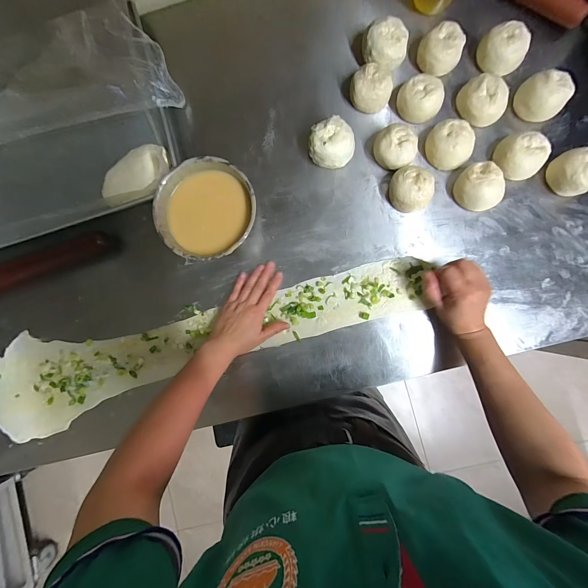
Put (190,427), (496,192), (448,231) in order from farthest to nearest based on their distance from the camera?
(448,231)
(496,192)
(190,427)

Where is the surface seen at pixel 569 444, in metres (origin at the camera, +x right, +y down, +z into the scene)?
(0.324, 0.177, 0.333)

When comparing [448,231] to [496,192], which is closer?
[496,192]

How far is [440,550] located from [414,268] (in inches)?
15.54

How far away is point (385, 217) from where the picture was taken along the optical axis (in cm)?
52.1

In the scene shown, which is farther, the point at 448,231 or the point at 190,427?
the point at 448,231

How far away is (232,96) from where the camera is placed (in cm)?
56.7

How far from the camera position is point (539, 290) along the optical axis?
1.580 ft

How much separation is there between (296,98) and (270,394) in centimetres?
55.9

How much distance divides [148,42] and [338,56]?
34.2 centimetres

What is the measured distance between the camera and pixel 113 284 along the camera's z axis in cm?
57.2

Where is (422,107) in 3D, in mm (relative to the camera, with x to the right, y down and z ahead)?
(219, -317, 482)

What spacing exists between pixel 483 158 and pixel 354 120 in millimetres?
244

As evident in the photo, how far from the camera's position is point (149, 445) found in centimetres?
32.5

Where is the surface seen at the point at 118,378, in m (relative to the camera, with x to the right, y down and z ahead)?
(-0.325, 0.156, 0.526)

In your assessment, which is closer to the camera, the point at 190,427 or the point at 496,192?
the point at 190,427

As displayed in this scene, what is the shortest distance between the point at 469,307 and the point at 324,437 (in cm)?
27.7

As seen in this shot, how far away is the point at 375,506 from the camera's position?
21.8 cm

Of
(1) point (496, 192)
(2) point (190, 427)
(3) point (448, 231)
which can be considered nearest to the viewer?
(2) point (190, 427)

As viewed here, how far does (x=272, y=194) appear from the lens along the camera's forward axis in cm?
53.4

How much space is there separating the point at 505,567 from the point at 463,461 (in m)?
1.292

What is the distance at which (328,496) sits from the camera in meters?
0.233

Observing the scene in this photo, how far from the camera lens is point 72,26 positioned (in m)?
0.477
